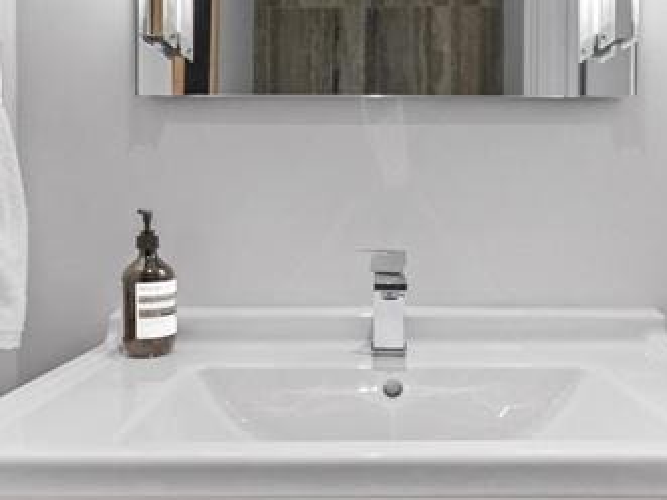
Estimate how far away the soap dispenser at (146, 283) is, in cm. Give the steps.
Edges: (146, 209), (145, 358)
Physical size ~ 20.2 cm
Apparent size = sqrt((146 - 145)**2 + (358 - 209)**2) = 149 px
Focal length ~ 960 px
Distance from the camera = focal length * physical size / apparent size = 960 * 20.2 / 149 = 130.1 cm
